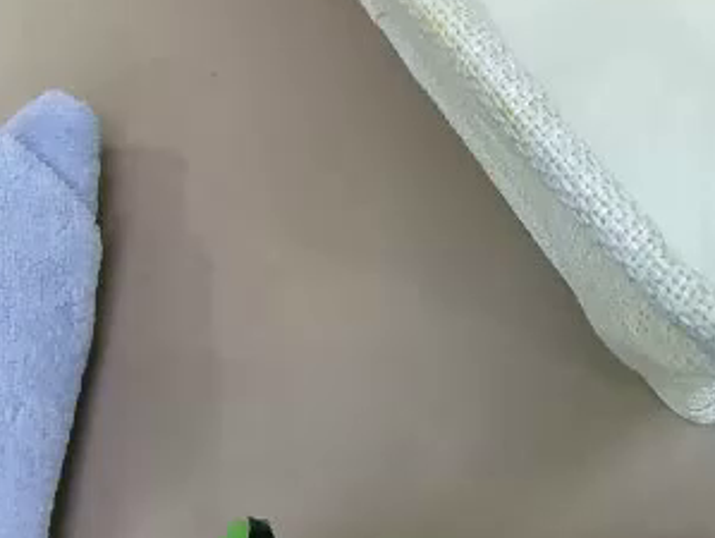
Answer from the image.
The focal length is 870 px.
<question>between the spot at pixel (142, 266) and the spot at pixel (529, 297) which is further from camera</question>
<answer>The spot at pixel (142, 266).</answer>
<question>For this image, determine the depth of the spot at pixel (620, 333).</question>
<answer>22.0 cm.</answer>
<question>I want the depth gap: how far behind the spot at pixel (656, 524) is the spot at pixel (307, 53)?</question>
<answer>5.1 cm.</answer>
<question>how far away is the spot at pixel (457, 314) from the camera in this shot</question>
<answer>24.9 cm.</answer>
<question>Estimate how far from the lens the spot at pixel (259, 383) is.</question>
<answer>26.5 cm.</answer>
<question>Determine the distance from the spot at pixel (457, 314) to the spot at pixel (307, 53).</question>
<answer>9.8 cm.</answer>
